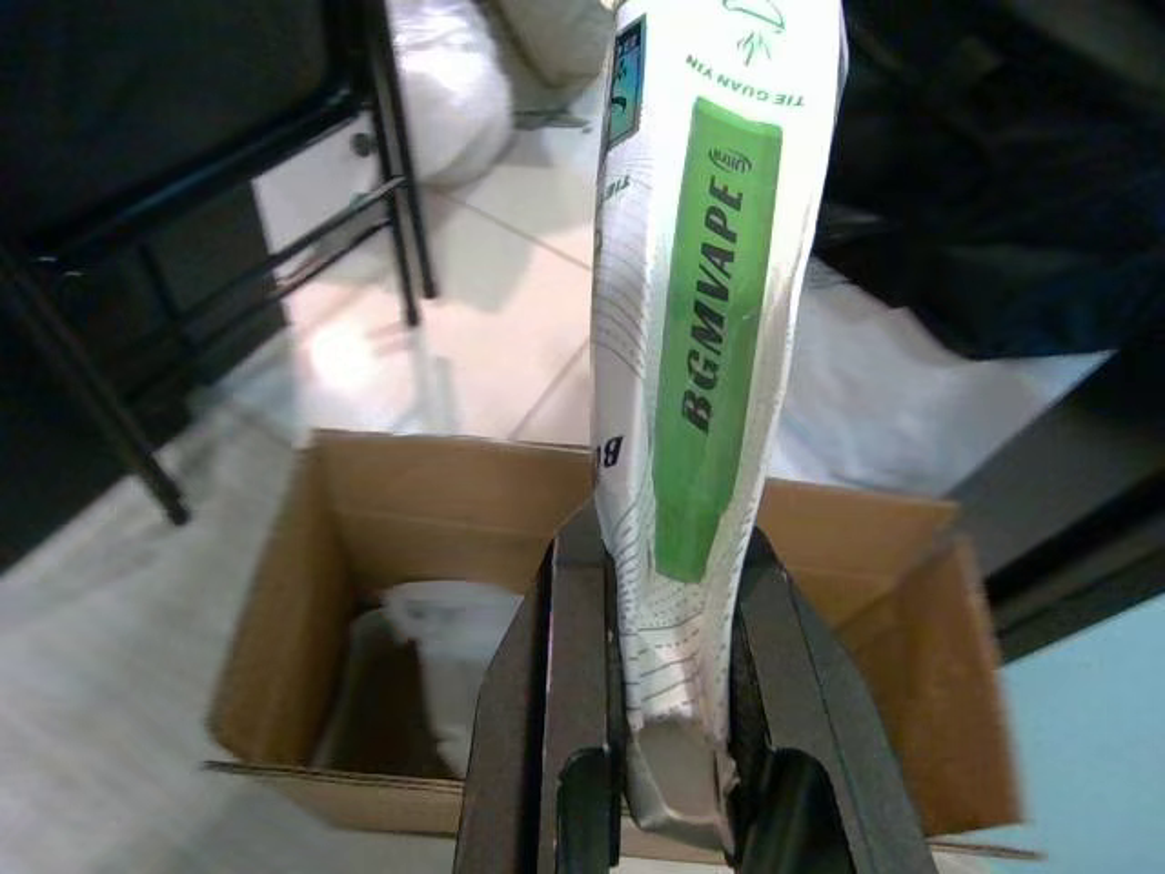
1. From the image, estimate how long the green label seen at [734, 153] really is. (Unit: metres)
0.045 metres
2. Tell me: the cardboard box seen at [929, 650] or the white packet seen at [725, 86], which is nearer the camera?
The white packet
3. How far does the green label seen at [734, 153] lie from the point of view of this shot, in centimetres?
7.1 centimetres
